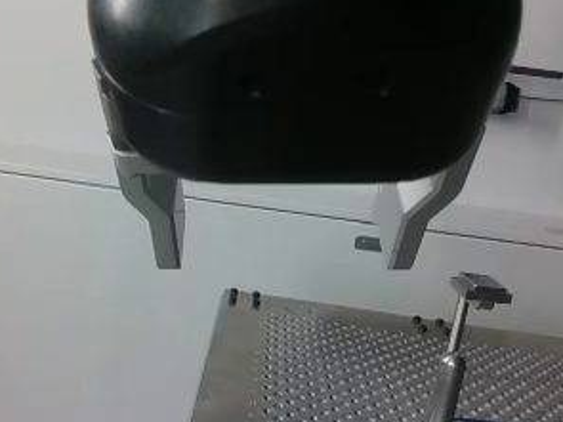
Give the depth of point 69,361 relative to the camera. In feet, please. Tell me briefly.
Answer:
4.3 feet, roughly.
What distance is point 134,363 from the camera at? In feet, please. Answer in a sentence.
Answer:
The camera is 4.3 feet from point 134,363.
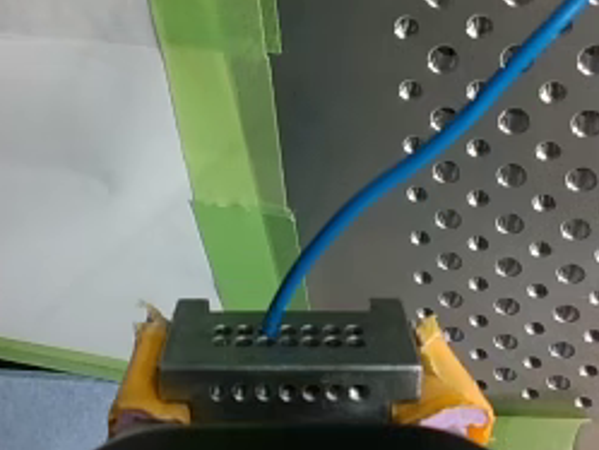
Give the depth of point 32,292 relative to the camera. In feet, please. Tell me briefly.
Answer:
1.3 feet, roughly.
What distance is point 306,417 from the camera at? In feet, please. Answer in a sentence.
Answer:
The camera is 0.4 feet from point 306,417.
